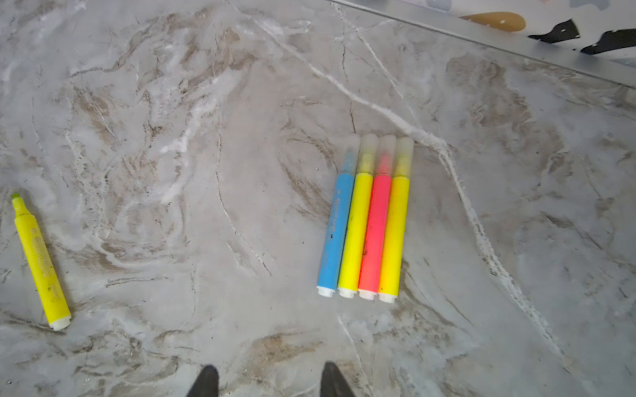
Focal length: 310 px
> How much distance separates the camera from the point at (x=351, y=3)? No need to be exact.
Its depth is about 34 cm.
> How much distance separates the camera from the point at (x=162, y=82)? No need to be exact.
Its depth is about 29 cm.
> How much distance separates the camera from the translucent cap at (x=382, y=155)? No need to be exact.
Its depth is about 28 cm.
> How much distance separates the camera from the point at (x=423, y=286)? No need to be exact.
Its depth is about 27 cm.
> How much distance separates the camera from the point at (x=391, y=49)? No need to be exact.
Its depth is about 33 cm.
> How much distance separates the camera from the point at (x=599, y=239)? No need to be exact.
Its depth is about 30 cm.
